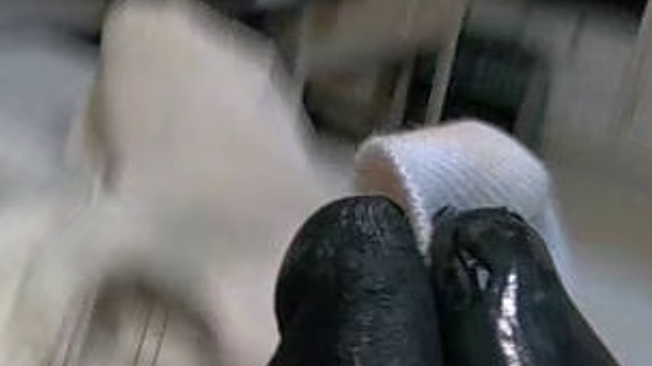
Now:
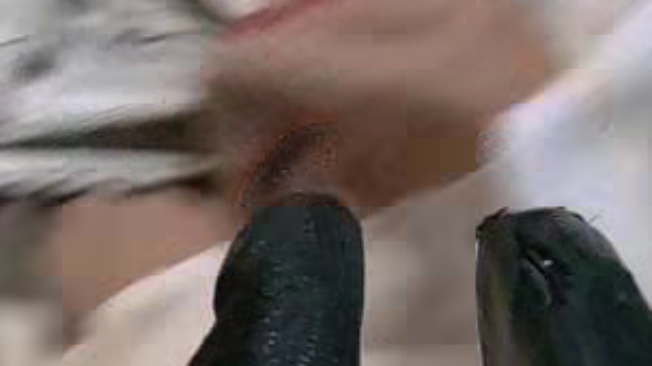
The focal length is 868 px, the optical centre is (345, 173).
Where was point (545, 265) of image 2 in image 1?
on the gripper
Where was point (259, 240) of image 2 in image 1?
on the gripper
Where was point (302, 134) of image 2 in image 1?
out of view
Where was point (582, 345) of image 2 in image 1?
on the gripper
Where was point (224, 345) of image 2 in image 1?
on the gripper
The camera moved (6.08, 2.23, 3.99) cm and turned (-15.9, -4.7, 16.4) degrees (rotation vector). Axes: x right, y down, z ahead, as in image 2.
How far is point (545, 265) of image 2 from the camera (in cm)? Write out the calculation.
Same point in image 1: it moves with the camera, so can't triangulate
Depth ≈ 7.8 cm
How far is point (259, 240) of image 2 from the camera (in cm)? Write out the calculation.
Same point in image 1: it moves with the camera, so can't triangulate
Depth ≈ 8.2 cm
